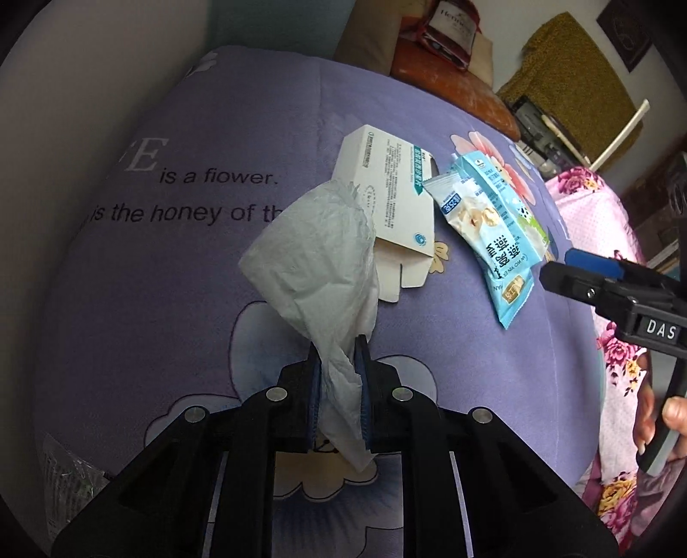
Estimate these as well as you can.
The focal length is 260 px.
The spot at pixel <452, 426> is how far from the camera?
That's 3 inches.
which of the white box seen at <395, 206> and the tissue seen at <317, 262> does the camera see from farther away
Farther: the white box
Depth to the spot at pixel <390, 159>, please.
7 inches or so.
What's the camera depth reading for the spot at pixel <188, 230>?
I'd estimate 5 inches.
How do the spot at pixel <546, 157> and the spot at pixel <293, 88> compare, which is closer to the camera?
The spot at pixel <293, 88>, by the look of it.
